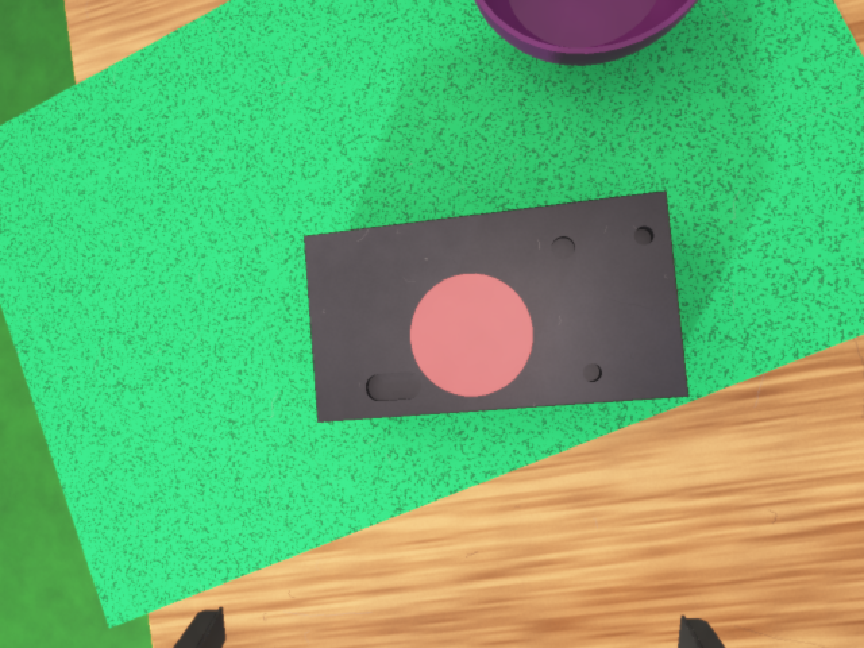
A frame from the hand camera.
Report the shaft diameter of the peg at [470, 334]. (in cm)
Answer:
3.3cm.
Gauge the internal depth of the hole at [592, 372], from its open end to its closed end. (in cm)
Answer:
0.8cm.
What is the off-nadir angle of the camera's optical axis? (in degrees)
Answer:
10°.
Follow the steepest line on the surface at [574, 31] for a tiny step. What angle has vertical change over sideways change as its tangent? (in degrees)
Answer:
0°.
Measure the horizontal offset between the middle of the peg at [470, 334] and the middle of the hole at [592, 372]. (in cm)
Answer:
3.8cm.
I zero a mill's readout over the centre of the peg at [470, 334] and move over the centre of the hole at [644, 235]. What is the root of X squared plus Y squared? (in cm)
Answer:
6.2cm.
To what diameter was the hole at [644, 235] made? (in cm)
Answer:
0.6cm.
